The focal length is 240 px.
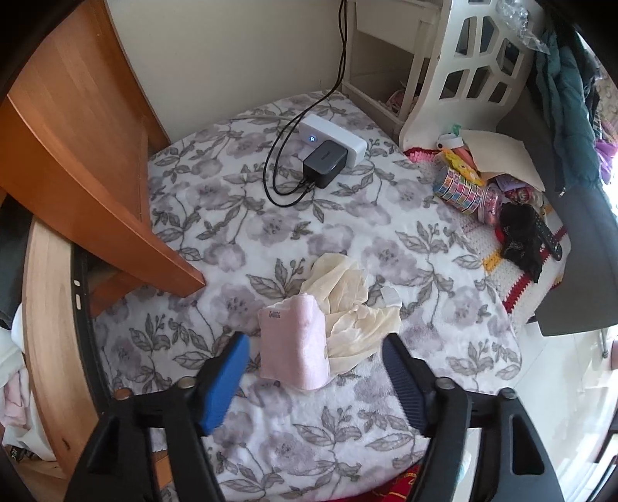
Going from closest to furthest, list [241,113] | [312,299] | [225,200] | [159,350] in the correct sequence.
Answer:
[312,299]
[159,350]
[225,200]
[241,113]

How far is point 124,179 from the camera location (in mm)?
198

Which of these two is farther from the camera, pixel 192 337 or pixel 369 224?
pixel 369 224

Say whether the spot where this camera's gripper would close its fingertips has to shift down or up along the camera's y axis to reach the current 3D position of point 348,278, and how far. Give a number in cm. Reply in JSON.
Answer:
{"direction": "up", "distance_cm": 2.8}

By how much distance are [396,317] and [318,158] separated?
0.25 m

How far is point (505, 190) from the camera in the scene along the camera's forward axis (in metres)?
0.35

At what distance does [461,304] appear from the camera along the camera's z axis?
298 millimetres

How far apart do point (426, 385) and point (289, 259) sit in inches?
10.37

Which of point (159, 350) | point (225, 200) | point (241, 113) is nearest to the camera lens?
point (159, 350)

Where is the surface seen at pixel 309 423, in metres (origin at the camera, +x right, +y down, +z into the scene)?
(-0.004, 0.190, 0.253)

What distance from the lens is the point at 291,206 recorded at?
0.34 metres

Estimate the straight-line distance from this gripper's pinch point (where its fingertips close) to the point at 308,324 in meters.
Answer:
0.07

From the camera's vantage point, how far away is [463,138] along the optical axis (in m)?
0.37

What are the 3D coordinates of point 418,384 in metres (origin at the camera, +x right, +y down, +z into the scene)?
(0.038, 0.041, 0.073)

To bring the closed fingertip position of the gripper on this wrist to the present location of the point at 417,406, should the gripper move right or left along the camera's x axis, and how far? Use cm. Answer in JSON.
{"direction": "right", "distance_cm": 3.6}

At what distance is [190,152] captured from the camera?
383 millimetres

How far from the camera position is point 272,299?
0.988 ft

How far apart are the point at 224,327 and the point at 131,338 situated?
17.1cm

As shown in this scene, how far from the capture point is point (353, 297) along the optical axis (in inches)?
10.96

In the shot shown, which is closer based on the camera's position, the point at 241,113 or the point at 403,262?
the point at 403,262

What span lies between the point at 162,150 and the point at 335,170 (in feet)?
1.26

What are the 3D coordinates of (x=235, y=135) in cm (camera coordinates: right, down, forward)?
(-15.4, -26.8, 39.3)

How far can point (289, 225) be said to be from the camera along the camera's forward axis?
33.1cm

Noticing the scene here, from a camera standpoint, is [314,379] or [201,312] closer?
[314,379]

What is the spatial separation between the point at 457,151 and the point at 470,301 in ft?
0.95

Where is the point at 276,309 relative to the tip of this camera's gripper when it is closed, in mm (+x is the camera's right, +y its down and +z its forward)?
(-39, 4, 114)

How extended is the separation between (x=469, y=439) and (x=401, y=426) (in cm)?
13.3
